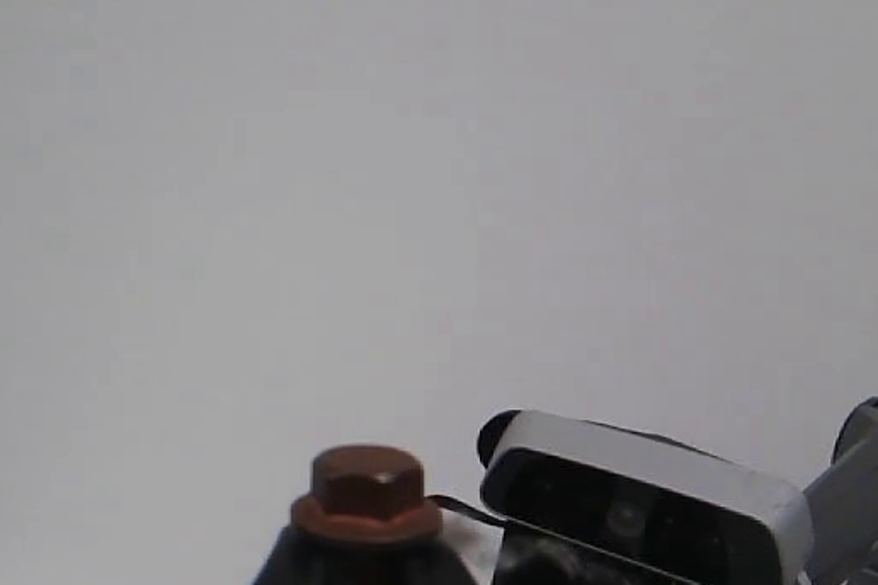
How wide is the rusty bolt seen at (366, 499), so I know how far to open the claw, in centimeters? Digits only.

1.5

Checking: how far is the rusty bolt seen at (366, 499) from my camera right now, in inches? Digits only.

4.2

